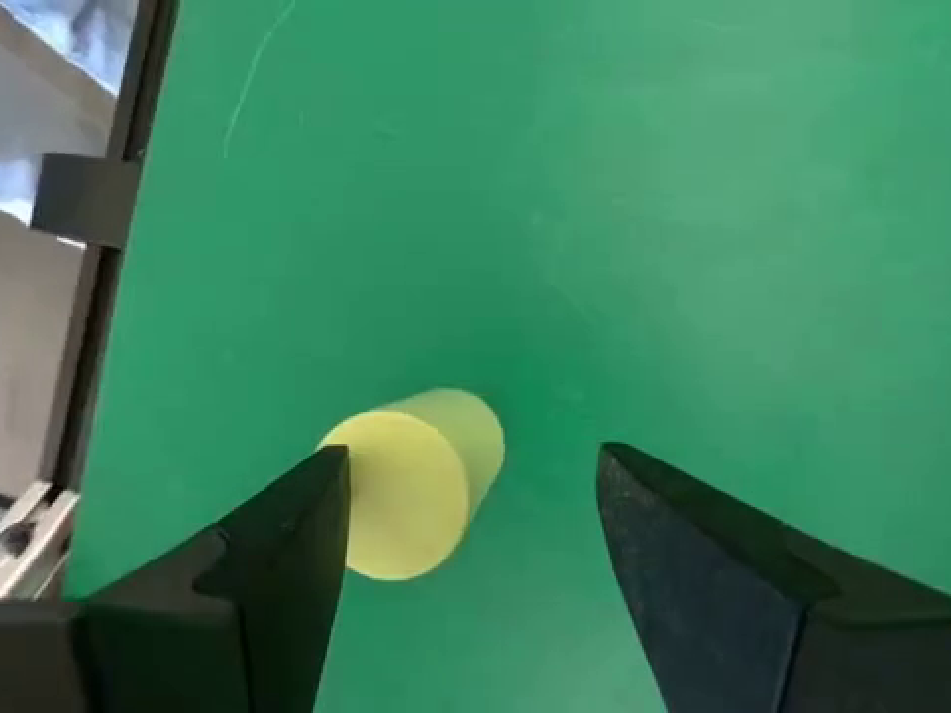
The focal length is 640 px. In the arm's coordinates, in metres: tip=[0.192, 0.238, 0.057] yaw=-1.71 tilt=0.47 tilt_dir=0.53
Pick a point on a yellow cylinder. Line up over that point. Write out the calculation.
Yellow cylinder: at (426, 442)
Spot straight below the gripper: (470, 468)
Gap right in the image ≈ -0.005 m
Gap up in the image ≈ 0.005 m
Image right, in the arm's axes = (cos(yaw), sin(yaw)) = (cos(-1.71), sin(-1.71)) = (-0.139, -0.990)
Image up, in the arm's axes = (-sin(yaw), cos(yaw)) = (0.990, -0.139)
Move = gap right * image right + gap up * image up = -0.005 * (-0.139, -0.990) + 0.005 * (0.990, -0.139) = (0.006, 0.004) m
Goal = tip + move = (0.192, 0.238) + (0.006, 0.004) = (0.198, 0.242) m
Length of the move = sqrt(0.006^2 + 0.004^2) = 0.007 m
Already lined up (within 0.02 m)? 0.007 < 0.02, so yes
